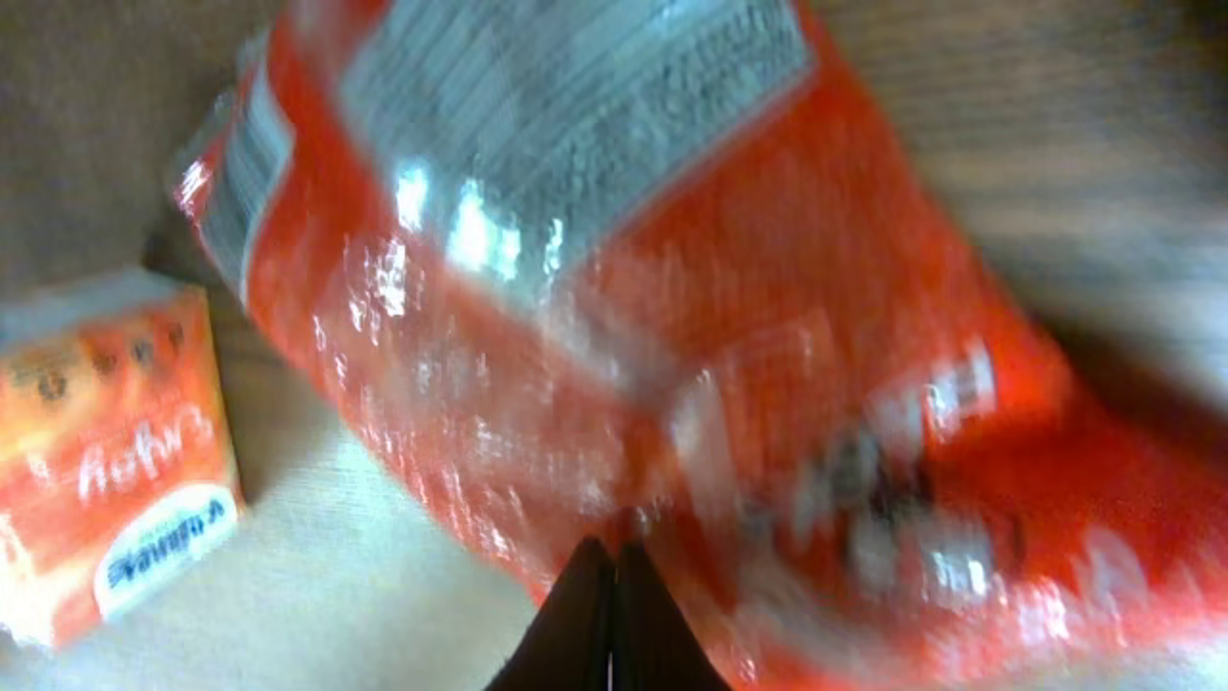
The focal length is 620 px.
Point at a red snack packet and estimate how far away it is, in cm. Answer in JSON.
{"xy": [578, 233], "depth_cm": 8.1}
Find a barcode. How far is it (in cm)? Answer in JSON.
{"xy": [261, 141], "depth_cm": 8.8}
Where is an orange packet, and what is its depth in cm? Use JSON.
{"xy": [121, 500], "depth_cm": 14.4}
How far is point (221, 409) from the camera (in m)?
0.163
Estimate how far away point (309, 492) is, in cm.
16.8
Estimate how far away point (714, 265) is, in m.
0.080
